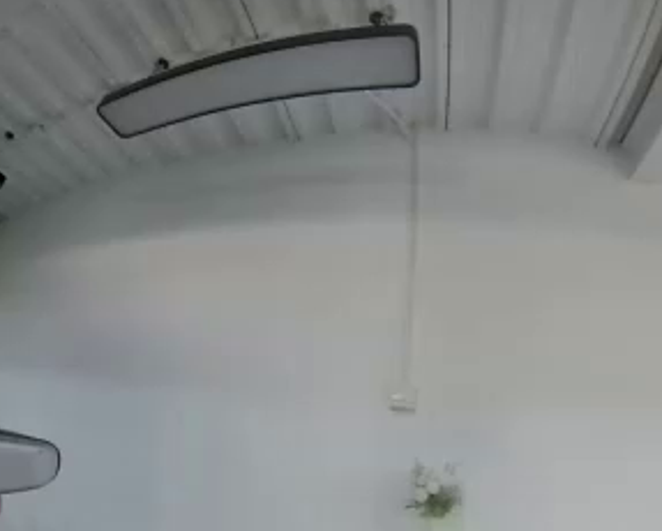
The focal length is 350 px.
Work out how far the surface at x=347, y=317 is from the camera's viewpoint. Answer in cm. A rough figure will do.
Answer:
126cm
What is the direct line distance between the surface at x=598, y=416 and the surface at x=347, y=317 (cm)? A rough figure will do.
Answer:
93cm
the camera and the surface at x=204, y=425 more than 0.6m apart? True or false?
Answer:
True
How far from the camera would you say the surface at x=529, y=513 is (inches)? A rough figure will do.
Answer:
31in
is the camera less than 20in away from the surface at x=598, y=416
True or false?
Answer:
False
